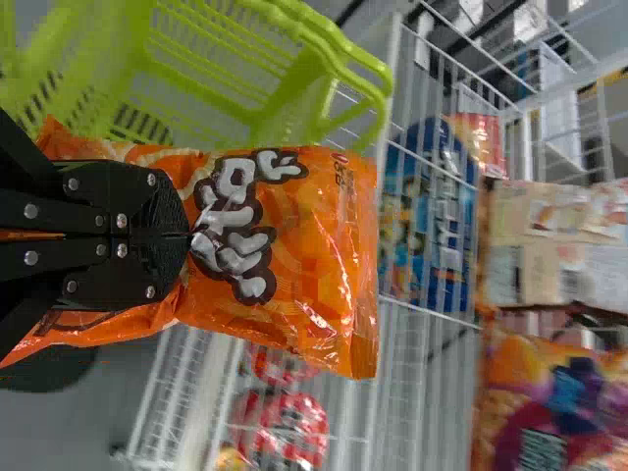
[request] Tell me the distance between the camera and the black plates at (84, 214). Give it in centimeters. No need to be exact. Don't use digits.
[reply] twelve centimetres
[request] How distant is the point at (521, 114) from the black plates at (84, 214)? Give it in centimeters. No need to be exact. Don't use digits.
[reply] sixty centimetres
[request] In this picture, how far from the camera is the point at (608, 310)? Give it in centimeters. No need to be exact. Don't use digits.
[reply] thirty-four centimetres
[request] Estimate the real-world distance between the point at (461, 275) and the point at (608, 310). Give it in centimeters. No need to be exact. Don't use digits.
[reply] sixteen centimetres
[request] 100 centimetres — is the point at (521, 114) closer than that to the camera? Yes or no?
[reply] yes
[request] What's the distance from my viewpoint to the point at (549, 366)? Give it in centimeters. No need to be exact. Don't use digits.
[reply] thirty-three centimetres
